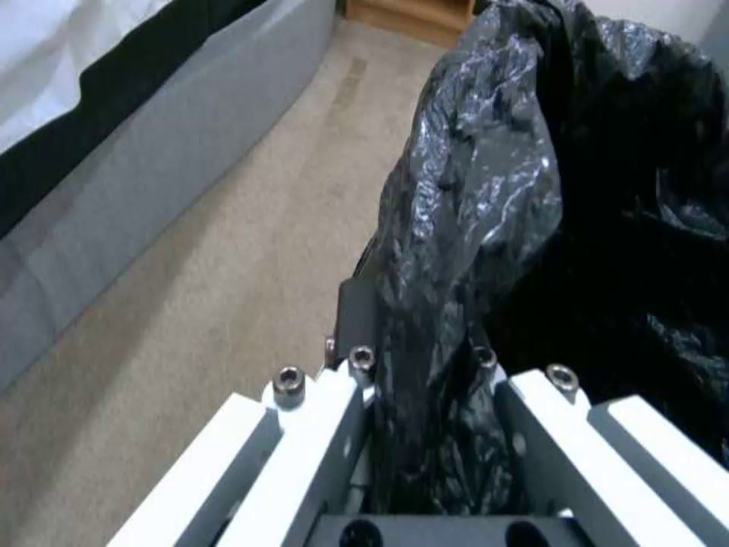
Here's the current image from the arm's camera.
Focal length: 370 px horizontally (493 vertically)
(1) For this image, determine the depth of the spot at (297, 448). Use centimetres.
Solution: 7.5 centimetres.
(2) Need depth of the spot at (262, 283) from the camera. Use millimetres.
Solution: 614 millimetres.
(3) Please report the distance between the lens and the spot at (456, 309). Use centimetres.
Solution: 9.1 centimetres.
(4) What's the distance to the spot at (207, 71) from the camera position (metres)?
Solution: 0.609 metres.
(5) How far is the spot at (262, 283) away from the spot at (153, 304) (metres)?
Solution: 0.163 metres.
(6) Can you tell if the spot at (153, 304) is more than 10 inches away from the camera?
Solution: Yes.
